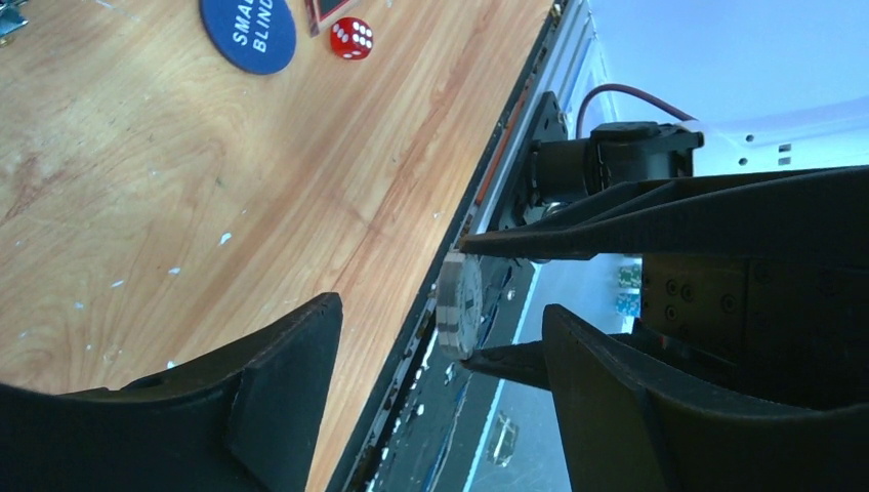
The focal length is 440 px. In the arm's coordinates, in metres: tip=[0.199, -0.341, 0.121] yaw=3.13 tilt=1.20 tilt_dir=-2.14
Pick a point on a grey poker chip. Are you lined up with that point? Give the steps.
Grey poker chip: pixel (460, 281)
Spot straight below the gripper: (440, 305)
Offset right in the picture ≈ 0.004 m
Offset up in the picture ≈ 0.008 m
Picture right, in the arm's axes = (cos(yaw), sin(yaw)) = (cos(3.13), sin(3.13)) = (-1.000, 0.012)
Picture up, in the arm's axes = (-sin(yaw), cos(yaw)) = (-0.012, -1.000)
Move = offset right · picture right + offset up · picture up = 0.004 · (-1.000, 0.012) + 0.008 · (-0.012, -1.000) = (-0.004, -0.008) m
New position = tip + move = (0.199, -0.341) + (-0.004, -0.008) = (0.195, -0.349) m
Distance to move = √((-0.004)² + (-0.008)²) = 0.009 m
Lined up (within 0.02 m)? 0.009 < 0.02, so yes
